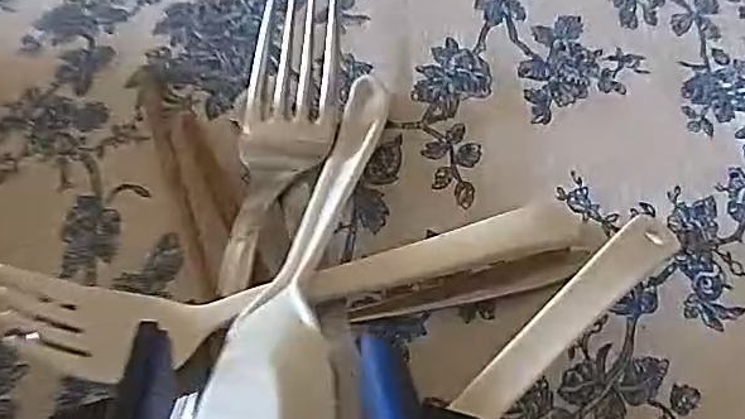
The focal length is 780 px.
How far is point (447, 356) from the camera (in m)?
0.182
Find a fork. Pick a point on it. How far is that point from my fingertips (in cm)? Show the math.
Where the fingertips would meet: pixel (272, 373), depth: about 12.9 cm
Fork: pixel (287, 112), depth: about 23.2 cm
Forward = object depth - fingertip depth = 23.2 - 12.9 = 10.3 cm
Right of the fingertips: about 0.5 cm
Down from the fingertips: about -5.0 cm
Total distance = sqrt(forward^2 + right^2 + down^2) = sqrt(10.3^2 + 0.5^2 + (-5.0)^2) = 11.5 cm
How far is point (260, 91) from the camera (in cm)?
23.9
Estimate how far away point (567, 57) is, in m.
0.248
